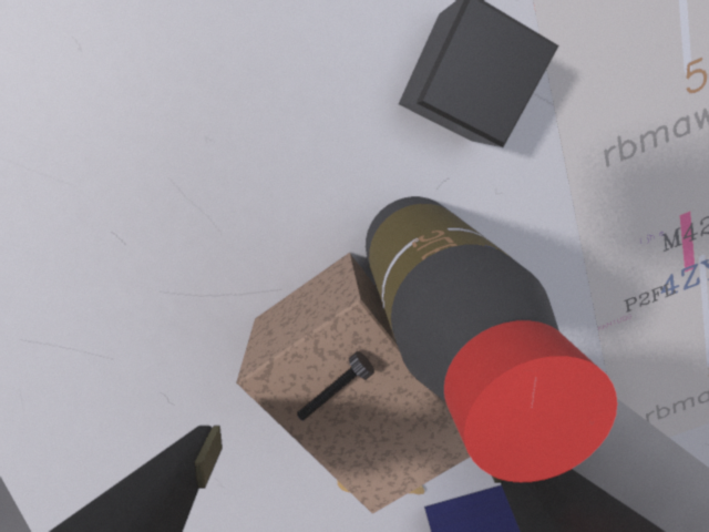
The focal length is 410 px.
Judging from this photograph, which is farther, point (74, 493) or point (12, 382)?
point (74, 493)

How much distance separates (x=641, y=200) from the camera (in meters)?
0.18

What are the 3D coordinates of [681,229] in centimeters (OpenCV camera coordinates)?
(15.4, -1.7, 19.1)

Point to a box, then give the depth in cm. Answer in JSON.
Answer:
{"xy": [363, 420], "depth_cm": 15.3}

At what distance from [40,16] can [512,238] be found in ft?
0.66

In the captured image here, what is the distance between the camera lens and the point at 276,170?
165mm

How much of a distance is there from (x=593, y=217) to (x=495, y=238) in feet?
0.15

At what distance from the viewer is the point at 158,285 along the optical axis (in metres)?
0.18

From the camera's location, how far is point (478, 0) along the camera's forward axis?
120mm

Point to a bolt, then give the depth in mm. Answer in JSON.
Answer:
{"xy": [357, 368], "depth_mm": 134}

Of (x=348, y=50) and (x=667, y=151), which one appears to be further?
(x=667, y=151)

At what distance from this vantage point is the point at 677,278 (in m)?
0.20

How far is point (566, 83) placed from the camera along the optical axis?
163mm

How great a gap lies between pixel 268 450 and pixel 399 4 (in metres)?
0.21

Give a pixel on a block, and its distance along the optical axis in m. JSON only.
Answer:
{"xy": [478, 72], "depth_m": 0.127}

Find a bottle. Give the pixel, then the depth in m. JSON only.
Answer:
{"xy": [486, 344], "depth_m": 0.081}

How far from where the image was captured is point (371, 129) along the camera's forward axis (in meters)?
0.16

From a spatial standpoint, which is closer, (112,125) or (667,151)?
(112,125)

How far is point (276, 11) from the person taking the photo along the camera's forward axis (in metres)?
0.15

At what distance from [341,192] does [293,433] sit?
97mm

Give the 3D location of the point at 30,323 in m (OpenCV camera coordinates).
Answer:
(-0.143, 0.025, 0.180)
